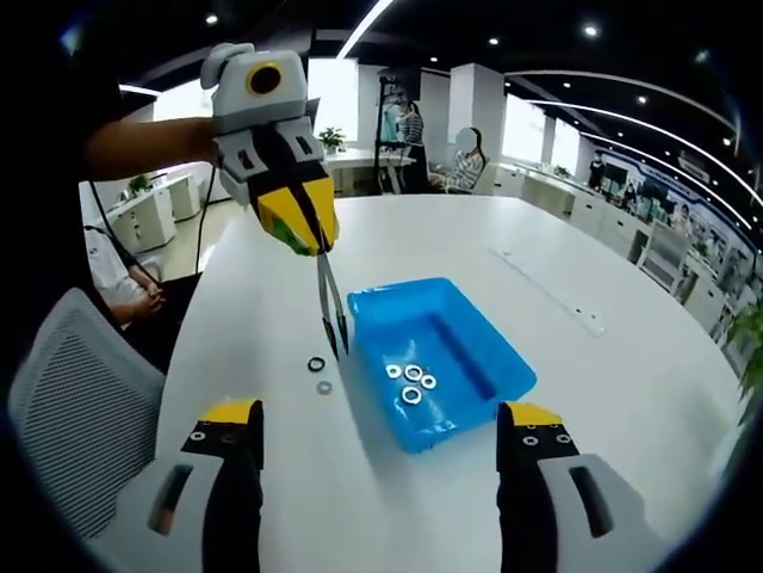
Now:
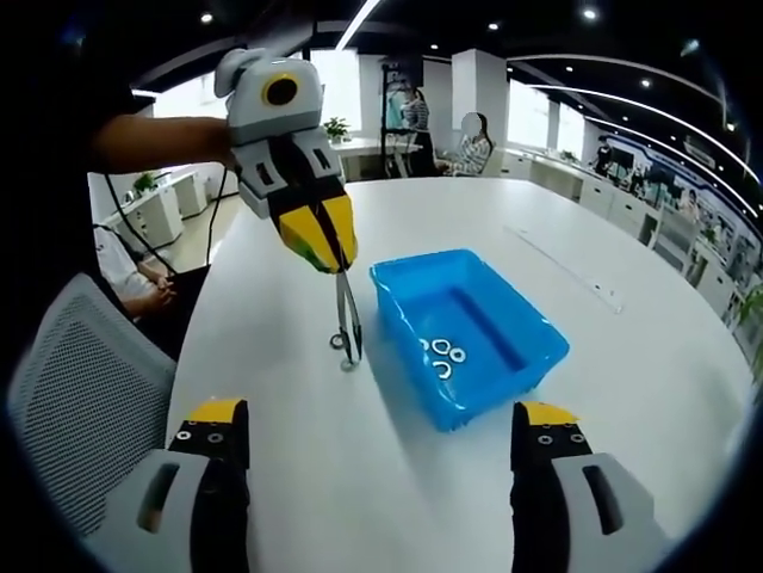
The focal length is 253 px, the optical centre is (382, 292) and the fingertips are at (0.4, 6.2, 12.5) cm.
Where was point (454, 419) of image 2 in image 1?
[420, 445]
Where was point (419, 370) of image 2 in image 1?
[387, 399]
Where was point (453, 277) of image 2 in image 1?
[431, 304]
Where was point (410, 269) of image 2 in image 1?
[388, 297]
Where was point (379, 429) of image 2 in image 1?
[352, 452]
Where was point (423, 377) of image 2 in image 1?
[391, 406]
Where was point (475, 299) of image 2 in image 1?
[451, 326]
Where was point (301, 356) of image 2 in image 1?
[280, 377]
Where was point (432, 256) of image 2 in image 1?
[410, 284]
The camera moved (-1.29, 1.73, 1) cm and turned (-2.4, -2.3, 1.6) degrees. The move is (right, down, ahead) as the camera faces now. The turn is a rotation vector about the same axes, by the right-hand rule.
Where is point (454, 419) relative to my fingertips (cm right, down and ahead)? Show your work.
Same point in image 1: (420, 445)
Lens distortion: too large to triangulate
Depth: about 14.4 cm
Right of the camera: about 4.7 cm
Down from the camera: about 8.2 cm
Offset = (right, down, depth) - fingertips = (4.7, 8.2, 14.4) - (0.4, 6.2, 12.5) = (4.3, 2.0, 1.9) cm
Between the fingers? no
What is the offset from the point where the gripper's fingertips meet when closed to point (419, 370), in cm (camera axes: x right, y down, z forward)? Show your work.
Same point in image 1: (387, 399)
Lens distortion: small
Without the rotation = (387, 399) rotated by (2.4, 2.3, -1.6) degrees = (400, 387)
Shift in x = 400 - 419 = -19 px
Pixels from centre = 400 - 382 = 18 px
Depth = (focal length * move right - pixels from centre * move ahead) / shift = (253 * (-1.29) - 18 * 1) / (-19) = (-326.37 - 18) / (-19) = -344.37 / (-19) = 18.1 cm
Right of the camera: about 2.7 cm
Down from the camera: about 5.8 cm
Offset = (right, down, depth) - fingertips = (2.7, 5.8, 18.1) - (0.4, 6.2, 12.5) = (2.3, -0.4, 5.6) cm
Between the fingers? no
